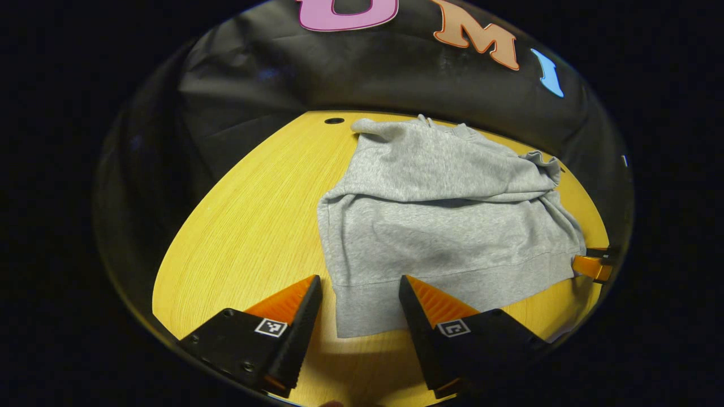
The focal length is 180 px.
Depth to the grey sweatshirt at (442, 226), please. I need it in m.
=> Around 0.191 metres.
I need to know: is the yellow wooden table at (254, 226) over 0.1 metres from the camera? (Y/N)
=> Y.
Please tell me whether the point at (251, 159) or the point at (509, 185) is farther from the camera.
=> That would be the point at (251, 159).
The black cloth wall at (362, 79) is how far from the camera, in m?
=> The camera is 0.396 metres from the black cloth wall at (362, 79).
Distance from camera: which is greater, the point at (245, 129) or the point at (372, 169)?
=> The point at (245, 129) sits farther back.
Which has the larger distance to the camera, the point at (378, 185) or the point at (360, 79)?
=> That's the point at (360, 79).
